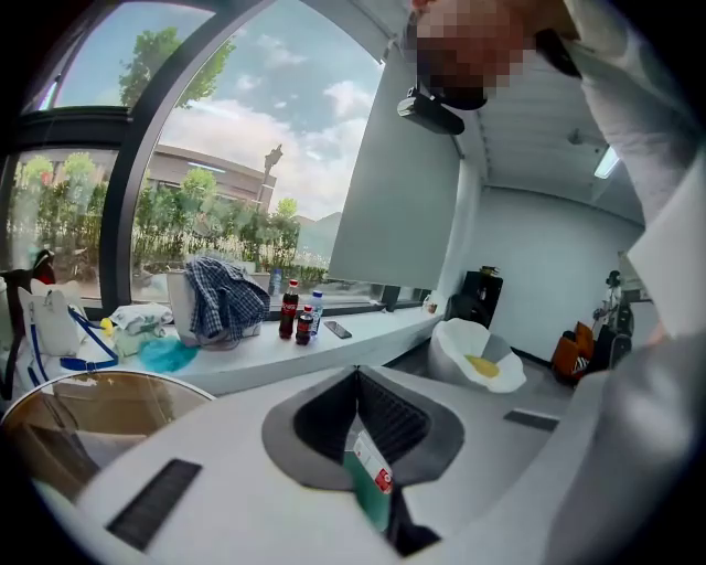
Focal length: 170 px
(1) Tell me if the point at [496, 272] is farther away than the point at [327, 169]. Yes or no?
Solution: Yes
(2) What is the depth value of the point at [499, 319]? Use cm.
Solution: 202.8
(3) What depth would a depth sensor at the camera report for the point at [472, 341]? Use cm.
Solution: 128.0
(4) Distance of the point at [499, 319] relative to the point at [327, 169]? Use cm.
Solution: 291.7
(5) The point at [266, 192] is how far from the camera? Use cm.
Solution: 56.7
